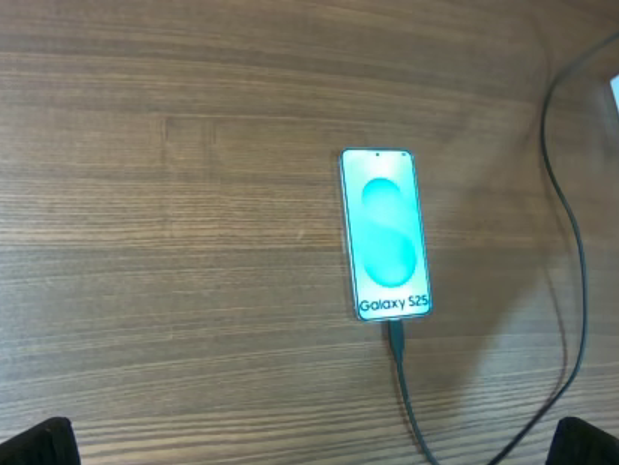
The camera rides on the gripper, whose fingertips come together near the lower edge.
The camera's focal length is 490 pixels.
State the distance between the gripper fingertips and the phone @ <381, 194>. 0.341 m
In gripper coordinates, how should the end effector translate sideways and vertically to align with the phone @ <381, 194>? 0.055 m right, then 0.052 m down
